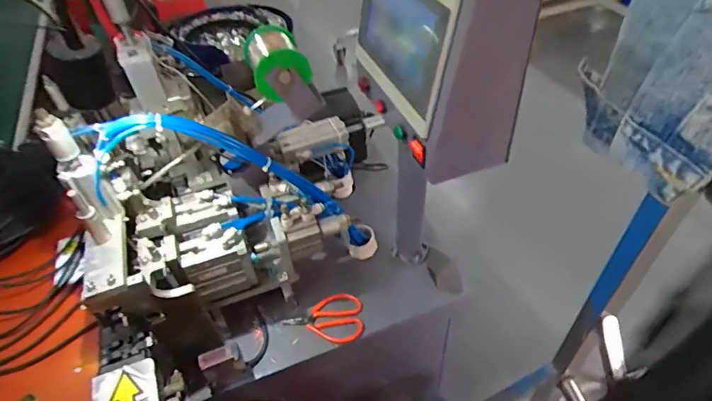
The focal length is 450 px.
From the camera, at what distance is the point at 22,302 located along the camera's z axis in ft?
1.852

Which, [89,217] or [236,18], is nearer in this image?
[89,217]

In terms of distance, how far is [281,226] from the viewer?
0.593 m

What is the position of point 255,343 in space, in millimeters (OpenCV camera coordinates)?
(-142, 204, 646)

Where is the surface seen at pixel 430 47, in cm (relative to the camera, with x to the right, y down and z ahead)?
(7.1, -14.6, 43.3)

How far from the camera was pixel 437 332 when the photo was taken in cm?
76.0

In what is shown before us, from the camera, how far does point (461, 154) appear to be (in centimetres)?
47.7

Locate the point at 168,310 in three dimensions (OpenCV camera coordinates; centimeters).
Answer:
(-22.6, 13.2, 54.6)

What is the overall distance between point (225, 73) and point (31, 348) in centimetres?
57.7

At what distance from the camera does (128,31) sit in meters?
0.533

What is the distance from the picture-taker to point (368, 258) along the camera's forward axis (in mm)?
737

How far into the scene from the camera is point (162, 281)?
0.549 meters

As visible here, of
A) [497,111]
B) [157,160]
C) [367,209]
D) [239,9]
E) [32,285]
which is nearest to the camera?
[497,111]

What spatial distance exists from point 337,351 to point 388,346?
10.4 cm

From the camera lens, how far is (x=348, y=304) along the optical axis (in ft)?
2.227

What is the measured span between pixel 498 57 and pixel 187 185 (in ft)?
1.582

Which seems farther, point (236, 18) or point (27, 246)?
point (236, 18)

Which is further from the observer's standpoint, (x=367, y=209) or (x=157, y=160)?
(x=367, y=209)

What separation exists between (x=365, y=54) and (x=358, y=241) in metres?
0.293

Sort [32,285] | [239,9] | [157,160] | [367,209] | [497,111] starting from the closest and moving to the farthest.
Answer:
[497,111] → [32,285] → [157,160] → [367,209] → [239,9]

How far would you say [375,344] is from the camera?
2.269 feet

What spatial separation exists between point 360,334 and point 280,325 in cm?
11.9

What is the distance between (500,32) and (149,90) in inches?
16.89
